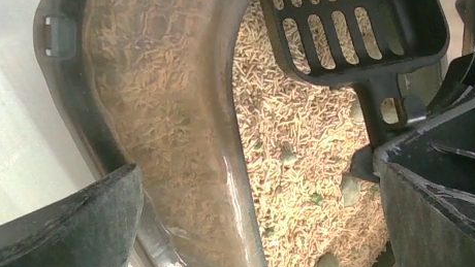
How far forward, along the gripper's axis, is the slotted scoop at (370, 14) from the tips of the jaws in cm? No need to be exact. Answer: 11 cm.
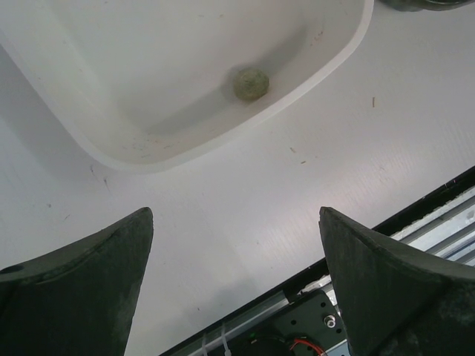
How far forward, along the gripper's axis, is the white tray at (134, 74) from the tips of the jaws in cm? No need to be exact. Answer: 19 cm.
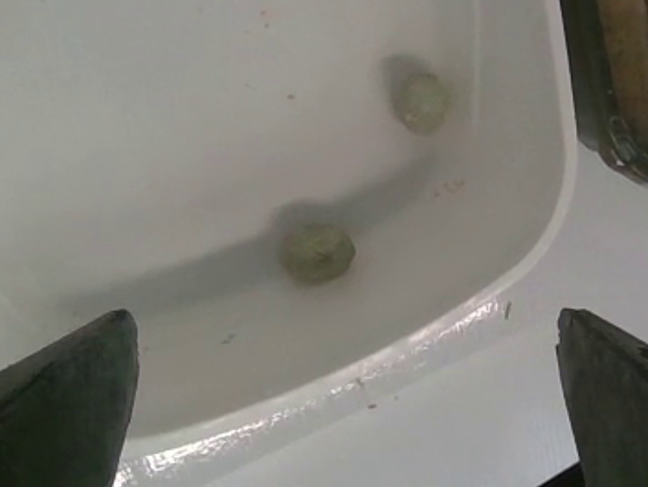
How far forward, along the gripper's axis, is the white tray at (76, 146) from the tips of the jaws in cm? No need to be exact. Answer: 15 cm.
